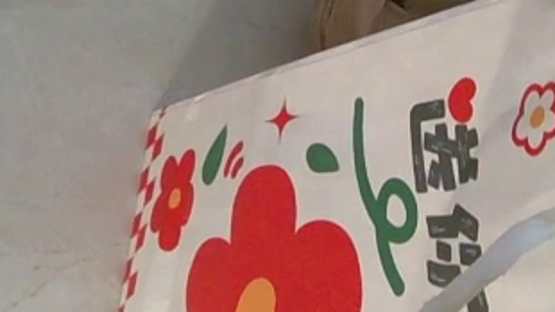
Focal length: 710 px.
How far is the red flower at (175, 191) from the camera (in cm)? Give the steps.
Real size ≈ 4.4 cm
Opposite edges: (163, 248), (185, 153)
Apparent size = √((185 − 163)² + (248 − 153)²) = 98 px
Depth = focal length × real size ÷ apparent size = 710 × 4.4 ÷ 98 = 31.9 cm
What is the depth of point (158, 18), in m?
0.381
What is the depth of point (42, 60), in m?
0.340
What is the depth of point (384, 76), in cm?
22.7
